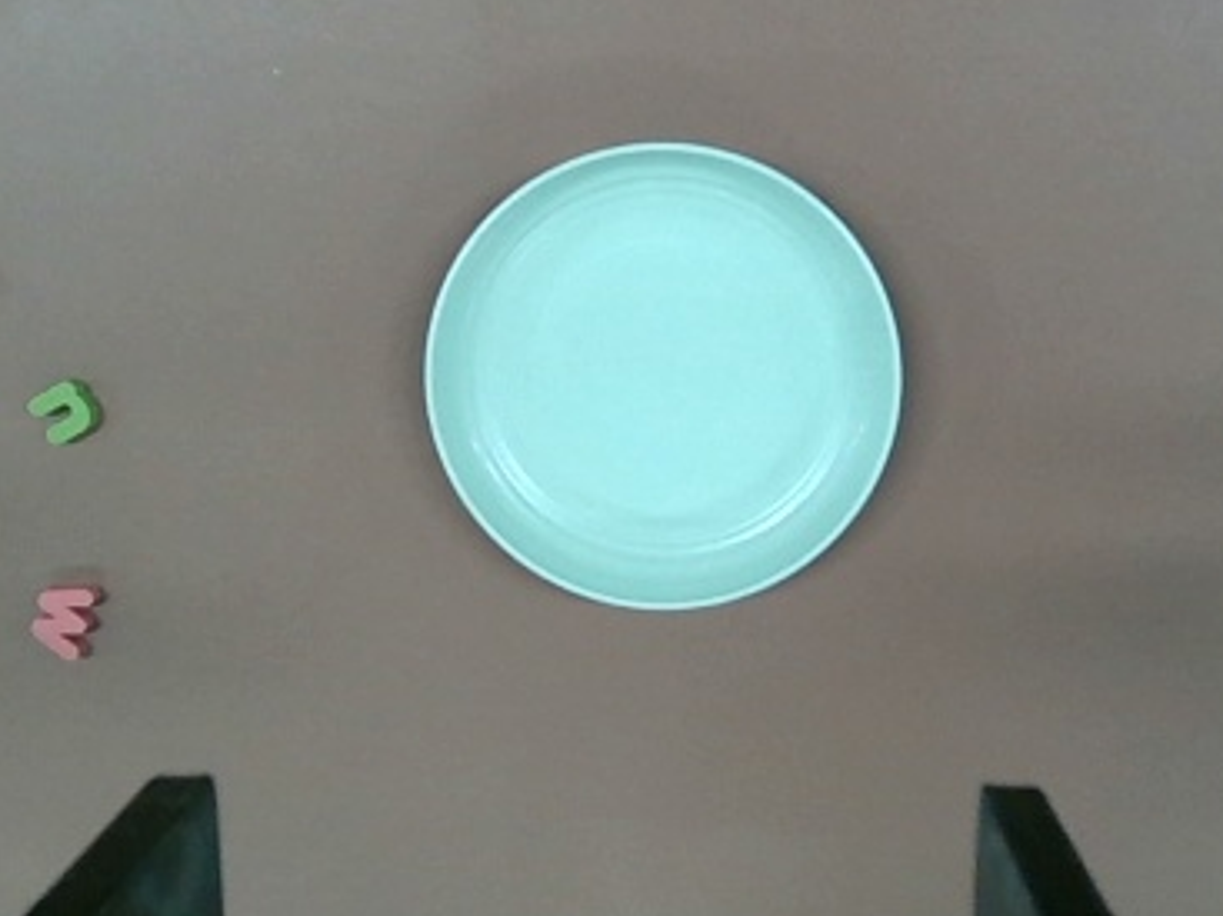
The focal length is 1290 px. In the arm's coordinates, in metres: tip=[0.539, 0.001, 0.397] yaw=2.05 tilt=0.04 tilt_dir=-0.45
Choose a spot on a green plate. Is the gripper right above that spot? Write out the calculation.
Green plate: at (664, 374)
Where the gripper would land: (692, 353)
Offset right in the picture ≈ -0.012 m
Offset up in the picture ≈ -0.010 m
Picture right, in the arm's axes = (cos(yaw), sin(yaw)) = (cos(2.05), sin(2.05)) = (-0.461, 0.887)
Picture up, in the arm's axes = (-sin(yaw), cos(yaw)) = (-0.887, -0.461)
Move = offset right * picture right + offset up * picture up = -0.012 * (-0.461, 0.887) + (-0.010) * (-0.887, -0.461) = (0.014, -0.006) m
Target = tip + move = (0.539, 0.001) + (0.014, -0.006) = (0.553, -0.005) m
Distance to move = sqrt(0.014^2 + (-0.006)^2) = 0.015 m
Lined up (within 0.02 m)? 0.015 < 0.02, so yes
